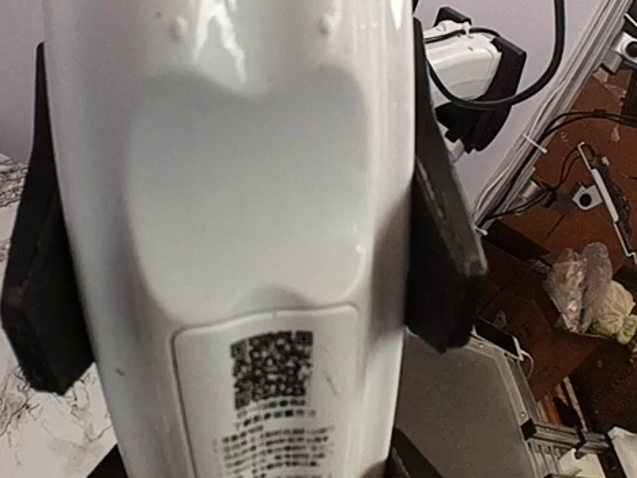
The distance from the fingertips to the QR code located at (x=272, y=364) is 4.9 centimeters.
